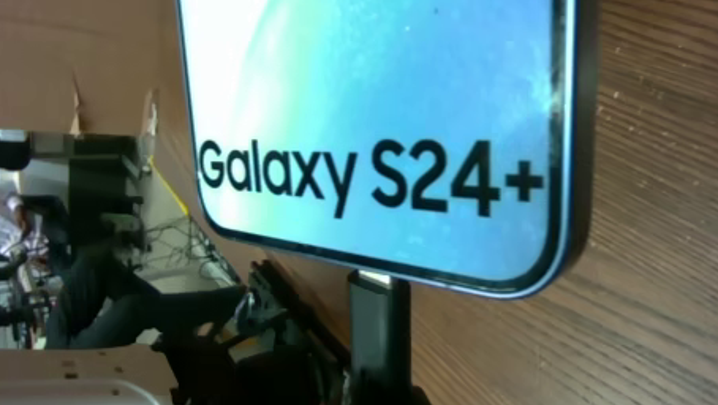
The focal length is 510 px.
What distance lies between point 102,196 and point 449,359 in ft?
12.39

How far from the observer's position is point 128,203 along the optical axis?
3.73m

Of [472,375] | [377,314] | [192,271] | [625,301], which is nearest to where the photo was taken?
[377,314]

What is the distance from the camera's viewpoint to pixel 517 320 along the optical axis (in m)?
0.31

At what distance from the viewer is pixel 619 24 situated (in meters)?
0.26

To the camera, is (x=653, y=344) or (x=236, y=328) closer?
(x=653, y=344)

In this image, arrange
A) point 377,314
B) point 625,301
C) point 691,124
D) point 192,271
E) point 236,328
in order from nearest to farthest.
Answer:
point 377,314 → point 691,124 → point 625,301 → point 236,328 → point 192,271

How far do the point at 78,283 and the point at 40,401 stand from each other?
1923mm

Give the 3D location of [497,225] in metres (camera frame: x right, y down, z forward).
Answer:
(0.017, 0.003, 0.063)

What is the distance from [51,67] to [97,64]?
0.06m

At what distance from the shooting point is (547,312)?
0.30m

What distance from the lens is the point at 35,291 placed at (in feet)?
7.88

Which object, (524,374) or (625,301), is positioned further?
(524,374)

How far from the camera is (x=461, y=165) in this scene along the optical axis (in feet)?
0.21

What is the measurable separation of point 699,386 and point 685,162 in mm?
108

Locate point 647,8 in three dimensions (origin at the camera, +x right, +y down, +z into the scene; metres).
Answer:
(0.142, -0.095, 0.244)

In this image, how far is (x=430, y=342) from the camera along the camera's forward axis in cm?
37.8

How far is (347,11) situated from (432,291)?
0.32 m

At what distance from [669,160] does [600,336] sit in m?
0.10

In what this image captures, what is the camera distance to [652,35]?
242mm

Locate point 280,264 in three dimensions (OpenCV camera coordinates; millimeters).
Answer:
(-83, 68, 557)

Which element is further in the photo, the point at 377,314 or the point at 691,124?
the point at 691,124

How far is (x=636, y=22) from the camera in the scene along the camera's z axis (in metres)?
0.25
